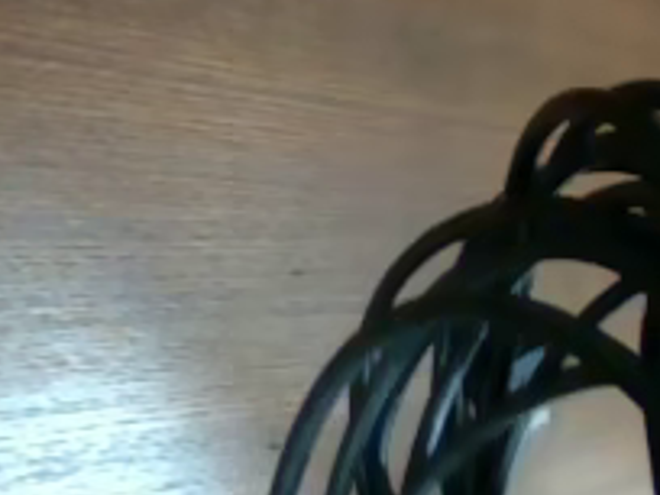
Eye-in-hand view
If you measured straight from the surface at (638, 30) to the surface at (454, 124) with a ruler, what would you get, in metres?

About 0.108 m.

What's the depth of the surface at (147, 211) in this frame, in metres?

About 0.288 m.

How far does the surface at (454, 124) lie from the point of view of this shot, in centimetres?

About 36.5 cm.

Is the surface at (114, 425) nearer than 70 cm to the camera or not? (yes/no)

Yes.

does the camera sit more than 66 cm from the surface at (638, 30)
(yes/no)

No.

